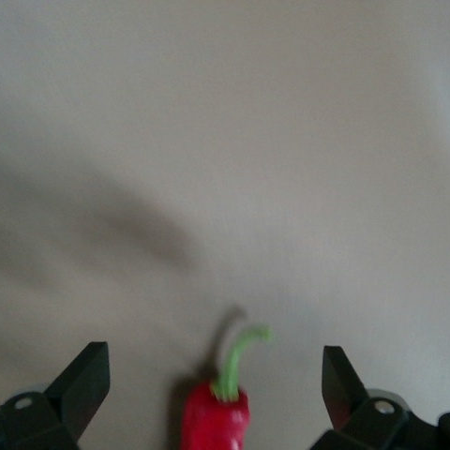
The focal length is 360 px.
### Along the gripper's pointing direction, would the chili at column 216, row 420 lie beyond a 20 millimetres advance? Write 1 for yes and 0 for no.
1

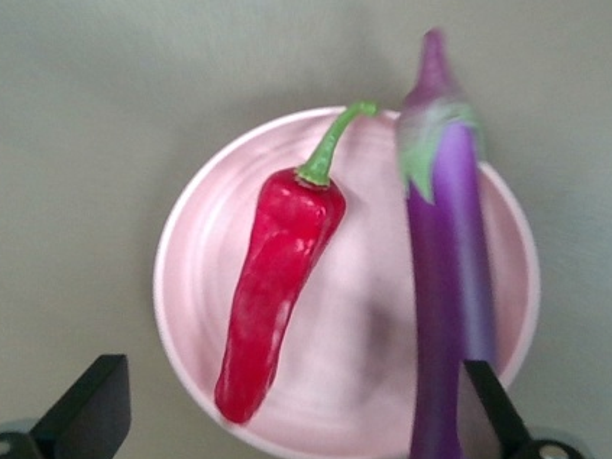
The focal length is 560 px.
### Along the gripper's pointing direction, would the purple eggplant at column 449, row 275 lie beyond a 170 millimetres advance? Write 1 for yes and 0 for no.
0

